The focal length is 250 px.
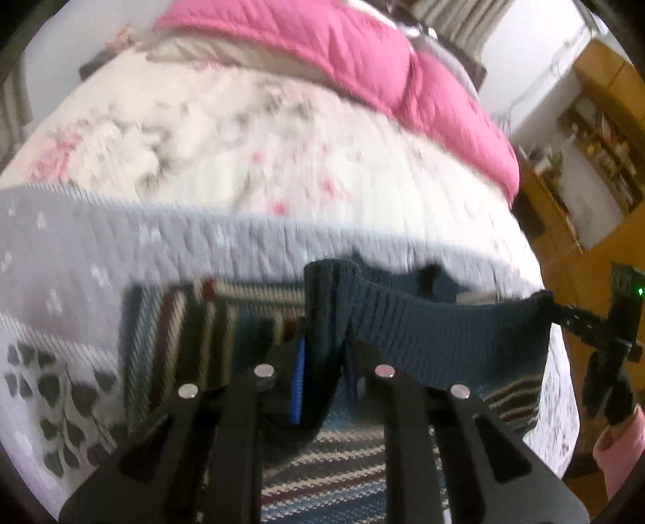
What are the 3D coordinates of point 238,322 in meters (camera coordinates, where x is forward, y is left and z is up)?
(0.188, 0.069, -0.045)

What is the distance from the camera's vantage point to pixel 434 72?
509 millimetres

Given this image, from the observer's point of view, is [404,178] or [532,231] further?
[532,231]

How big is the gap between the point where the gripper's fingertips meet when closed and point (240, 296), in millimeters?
96

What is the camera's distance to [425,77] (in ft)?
1.666

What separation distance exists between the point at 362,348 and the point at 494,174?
0.930 metres

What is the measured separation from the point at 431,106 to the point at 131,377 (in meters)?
0.766

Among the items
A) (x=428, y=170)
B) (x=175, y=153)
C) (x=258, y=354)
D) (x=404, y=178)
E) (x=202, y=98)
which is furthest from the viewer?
(x=428, y=170)

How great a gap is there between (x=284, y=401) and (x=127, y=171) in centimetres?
27.0

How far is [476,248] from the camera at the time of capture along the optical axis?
398 mm

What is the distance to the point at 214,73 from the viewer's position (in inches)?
13.41

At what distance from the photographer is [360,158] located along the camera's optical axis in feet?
1.155

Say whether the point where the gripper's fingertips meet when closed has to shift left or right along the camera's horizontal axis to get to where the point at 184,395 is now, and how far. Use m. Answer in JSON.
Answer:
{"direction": "left", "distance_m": 0.044}

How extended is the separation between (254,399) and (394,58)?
74.5 cm

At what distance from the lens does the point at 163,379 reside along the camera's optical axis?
138 millimetres

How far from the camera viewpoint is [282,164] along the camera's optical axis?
28.2cm

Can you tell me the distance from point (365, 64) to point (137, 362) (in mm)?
667

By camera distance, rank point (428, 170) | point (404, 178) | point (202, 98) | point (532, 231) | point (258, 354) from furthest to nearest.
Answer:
point (532, 231) > point (428, 170) > point (404, 178) > point (202, 98) > point (258, 354)

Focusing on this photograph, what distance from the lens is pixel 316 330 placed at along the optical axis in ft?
0.346

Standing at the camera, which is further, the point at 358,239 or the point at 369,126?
the point at 369,126

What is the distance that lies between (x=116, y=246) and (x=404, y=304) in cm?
24.0

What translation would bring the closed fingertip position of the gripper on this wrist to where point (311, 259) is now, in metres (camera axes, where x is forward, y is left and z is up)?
(0.114, 0.012, 0.041)

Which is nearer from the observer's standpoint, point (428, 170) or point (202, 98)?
point (202, 98)

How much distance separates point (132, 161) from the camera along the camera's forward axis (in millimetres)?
193

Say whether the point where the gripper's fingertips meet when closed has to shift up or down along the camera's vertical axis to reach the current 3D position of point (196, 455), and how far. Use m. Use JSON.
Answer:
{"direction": "down", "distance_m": 0.018}

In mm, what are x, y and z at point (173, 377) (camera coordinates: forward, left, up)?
(143, 109, -81)

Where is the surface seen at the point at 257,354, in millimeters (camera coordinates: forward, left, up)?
(183, 52, -70)
